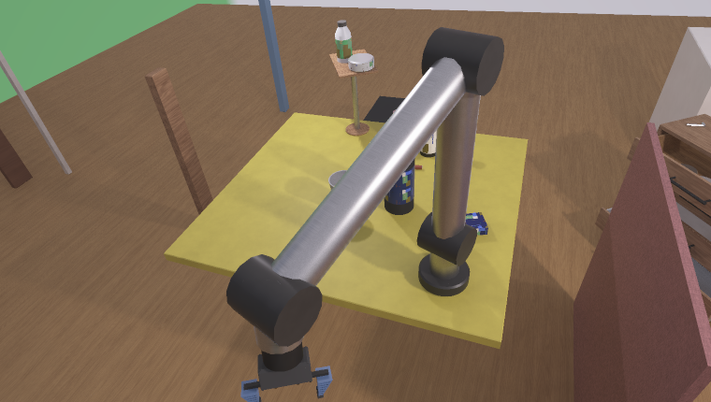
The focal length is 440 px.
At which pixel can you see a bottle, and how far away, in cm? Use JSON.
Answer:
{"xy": [343, 42], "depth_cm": 145.6}

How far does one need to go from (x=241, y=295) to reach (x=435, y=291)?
567 mm

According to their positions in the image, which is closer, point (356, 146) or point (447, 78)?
point (447, 78)

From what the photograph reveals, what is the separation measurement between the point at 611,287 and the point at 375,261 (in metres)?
0.834

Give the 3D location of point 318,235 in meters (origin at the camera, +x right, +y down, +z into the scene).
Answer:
(-0.052, 0.048, 0.613)

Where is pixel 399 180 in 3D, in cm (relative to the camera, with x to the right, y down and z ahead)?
(11.9, -5.5, 120.0)

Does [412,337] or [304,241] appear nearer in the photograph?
[304,241]

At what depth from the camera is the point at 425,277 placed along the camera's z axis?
104.8 centimetres

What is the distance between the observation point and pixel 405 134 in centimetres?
65.9

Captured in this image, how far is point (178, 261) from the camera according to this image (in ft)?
3.999

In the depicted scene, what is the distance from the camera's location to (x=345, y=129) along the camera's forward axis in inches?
65.73

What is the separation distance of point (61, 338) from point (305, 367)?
74.47 inches

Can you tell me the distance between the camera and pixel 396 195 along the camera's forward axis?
4.052ft

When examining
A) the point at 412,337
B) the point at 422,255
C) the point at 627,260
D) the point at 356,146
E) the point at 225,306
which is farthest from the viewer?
the point at 225,306

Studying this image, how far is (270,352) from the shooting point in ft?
2.025

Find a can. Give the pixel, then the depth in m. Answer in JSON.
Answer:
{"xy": [361, 63], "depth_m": 1.406}

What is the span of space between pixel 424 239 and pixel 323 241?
42.5 centimetres

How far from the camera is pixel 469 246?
3.230ft

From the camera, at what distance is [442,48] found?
70.7 cm
